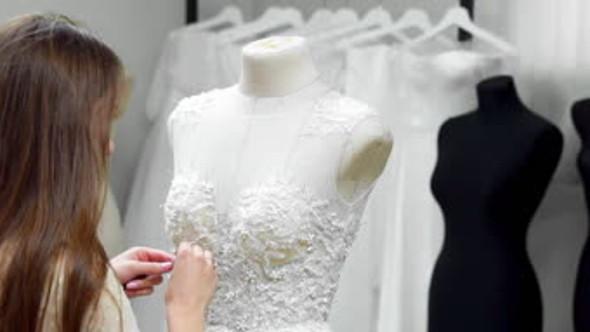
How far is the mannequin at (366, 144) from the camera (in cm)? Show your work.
Opposite edges: (248, 43), (378, 177)
Actual span ≈ 34.2 cm
Span in pixels = √((378 − 248)² + (177 − 43)²) = 187 px
Focal length ≈ 1060 px
Depth = focal length × actual span / span in pixels = 1060 × 34.2 / 187 = 193.9 cm
